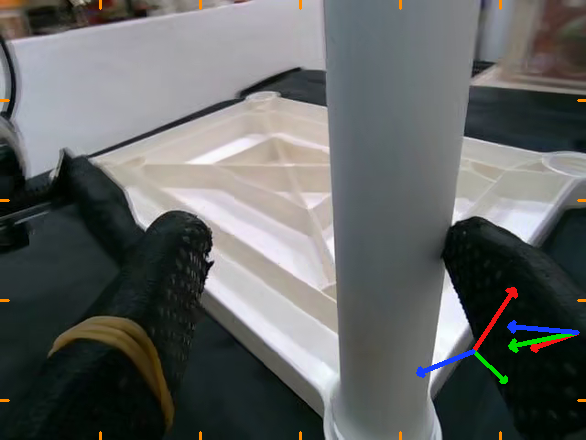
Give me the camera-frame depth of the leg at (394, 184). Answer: About 3.4 inches.
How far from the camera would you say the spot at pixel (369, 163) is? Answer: About 3.4 inches.
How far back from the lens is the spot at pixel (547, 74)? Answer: About 27.4 inches.
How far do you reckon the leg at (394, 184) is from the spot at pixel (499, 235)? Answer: About 1.0 inches.
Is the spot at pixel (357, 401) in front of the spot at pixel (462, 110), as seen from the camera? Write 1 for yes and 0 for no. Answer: 0
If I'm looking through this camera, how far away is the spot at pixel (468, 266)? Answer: About 3.3 inches.
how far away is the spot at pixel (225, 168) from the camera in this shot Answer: About 17.8 inches.
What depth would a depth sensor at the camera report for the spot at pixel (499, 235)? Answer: About 3.3 inches.
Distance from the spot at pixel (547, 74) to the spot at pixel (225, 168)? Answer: About 24.8 inches.
